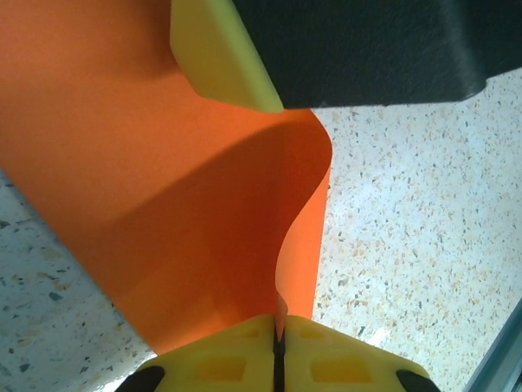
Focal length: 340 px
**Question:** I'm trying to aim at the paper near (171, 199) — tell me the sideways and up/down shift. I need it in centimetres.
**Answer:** 3.5 cm left and 2.5 cm up

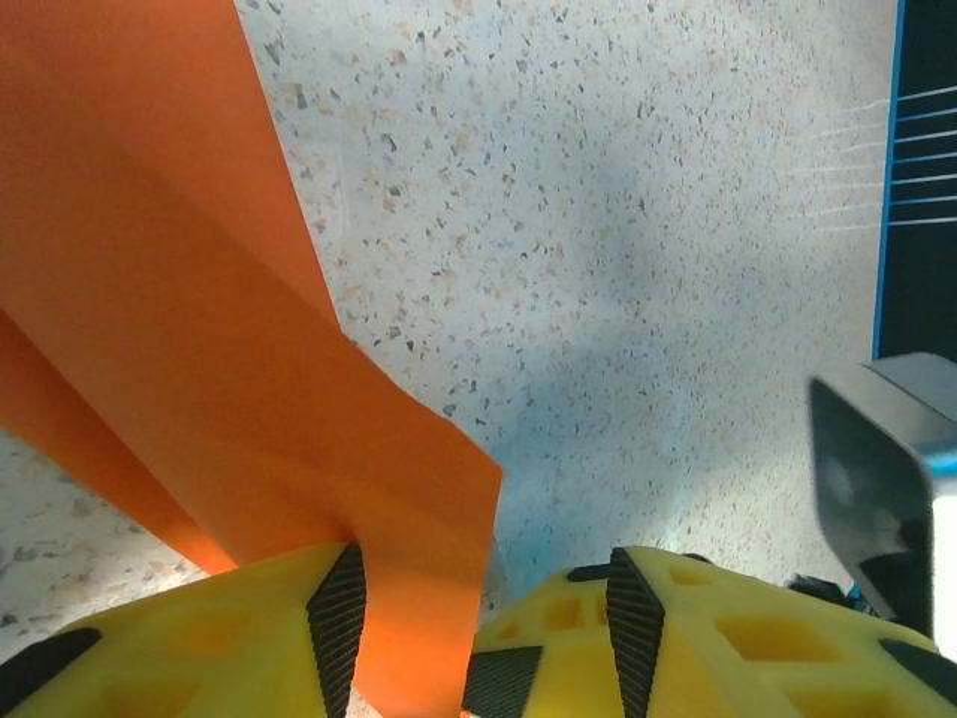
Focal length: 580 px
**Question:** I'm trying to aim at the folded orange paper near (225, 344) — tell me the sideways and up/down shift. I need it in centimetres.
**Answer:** 4.5 cm left and 3.0 cm up

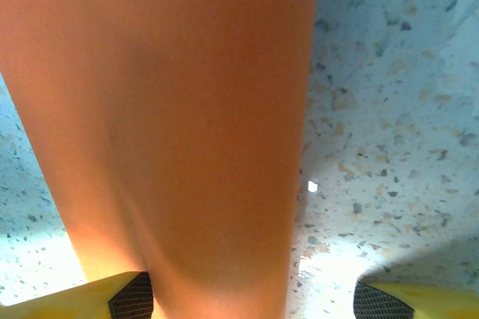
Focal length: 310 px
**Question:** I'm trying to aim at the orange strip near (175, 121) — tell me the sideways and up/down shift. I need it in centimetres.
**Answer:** 2.0 cm left and 5.1 cm up

